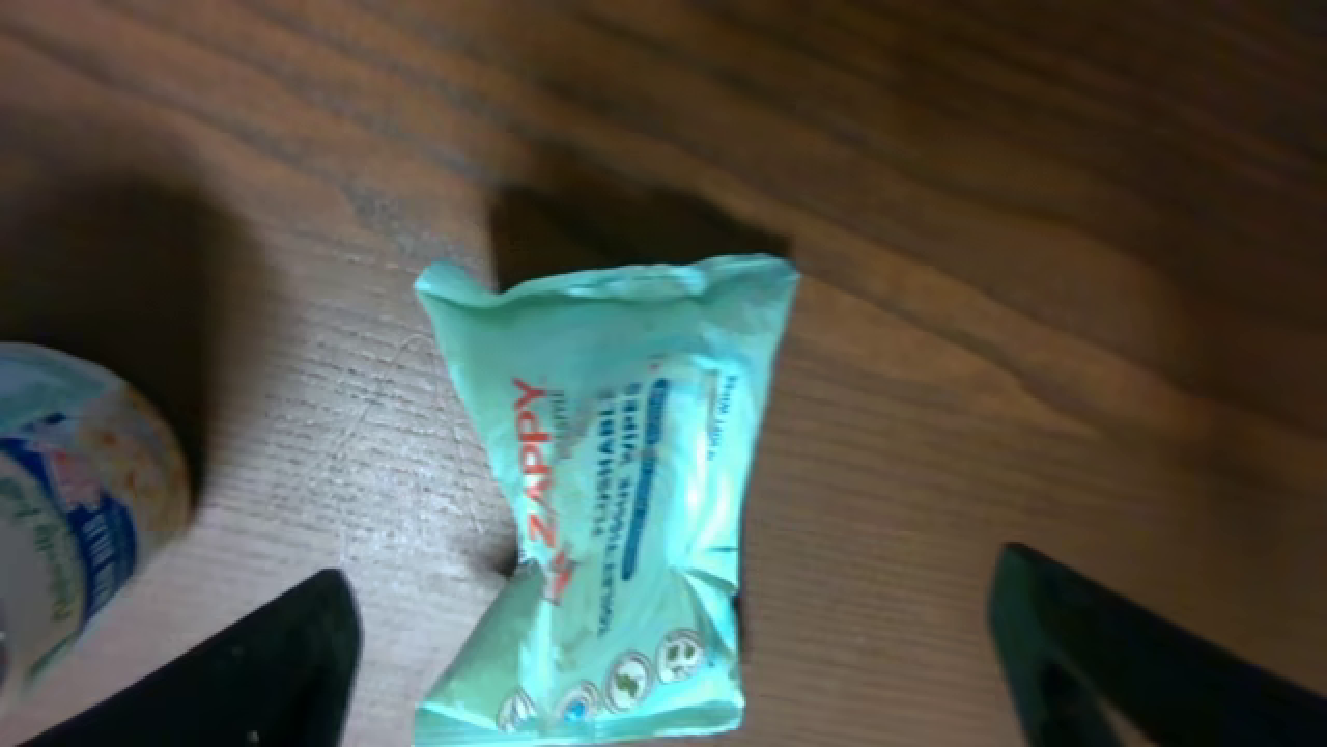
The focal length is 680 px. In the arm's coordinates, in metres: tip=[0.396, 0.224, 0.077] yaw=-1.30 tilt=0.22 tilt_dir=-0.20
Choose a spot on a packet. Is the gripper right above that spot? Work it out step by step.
Packet: pixel (610, 362)
Going straight down, the gripper lands at: (633, 475)
Gap right in the image ≈ -0.004 m
Gap up in the image ≈ 0.025 m
Image right, in the arm's axes = (cos(yaw), sin(yaw)) = (cos(-1.30), sin(-1.30)) = (0.267, -0.964)
Image up, in the arm's axes = (-sin(yaw), cos(yaw)) = (0.964, 0.267)
Move = gap right × image right + gap up × image up = -0.004 × (0.267, -0.964) + 0.025 × (0.964, 0.267) = (0.023, 0.011) m
New position = tip + move = (0.396, 0.224) + (0.023, 0.011) = (0.419, 0.235) m
Length of the move = √(0.023² + 0.011²) = 0.025 m
Lined up (within 0.02 m)? 0.025 ≥ 0.02, so no
